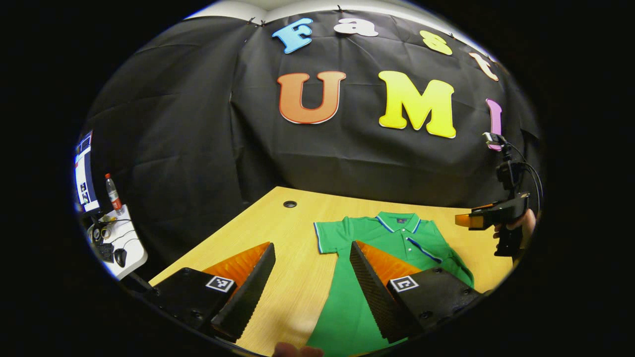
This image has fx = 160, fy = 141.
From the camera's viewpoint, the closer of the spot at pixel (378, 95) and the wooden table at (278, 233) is the wooden table at (278, 233).
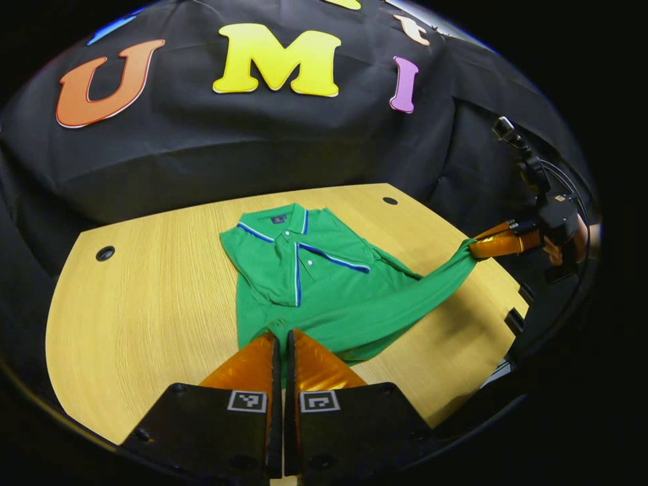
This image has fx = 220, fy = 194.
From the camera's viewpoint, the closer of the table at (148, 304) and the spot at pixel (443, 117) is the table at (148, 304).
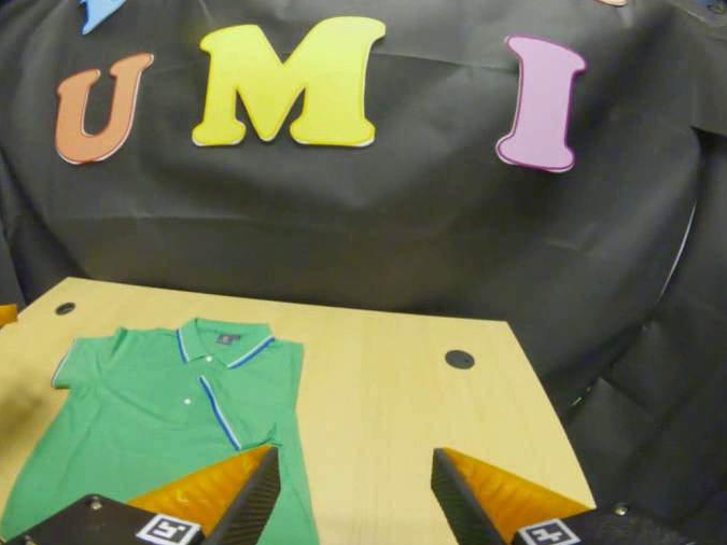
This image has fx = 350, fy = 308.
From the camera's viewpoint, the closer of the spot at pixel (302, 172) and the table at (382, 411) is the table at (382, 411).
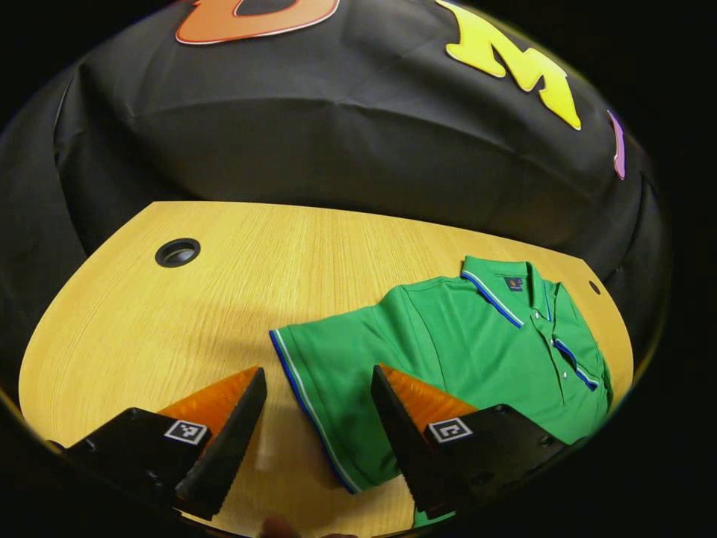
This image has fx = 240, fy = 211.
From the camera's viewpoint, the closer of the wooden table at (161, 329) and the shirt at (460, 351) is the wooden table.
